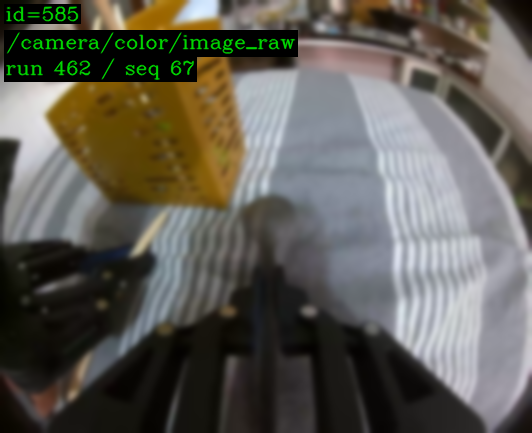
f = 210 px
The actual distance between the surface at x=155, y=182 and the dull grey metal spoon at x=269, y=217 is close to 8.8 cm.
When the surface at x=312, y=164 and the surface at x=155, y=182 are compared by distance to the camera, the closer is the surface at x=155, y=182.
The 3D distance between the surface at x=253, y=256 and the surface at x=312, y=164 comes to 8.9 cm.
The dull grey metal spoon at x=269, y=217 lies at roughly 13.7 cm from the camera.
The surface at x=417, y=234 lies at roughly 11.5 cm from the camera.
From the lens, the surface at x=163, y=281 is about 12.3 cm away.
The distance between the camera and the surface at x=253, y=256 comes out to 12.6 cm.
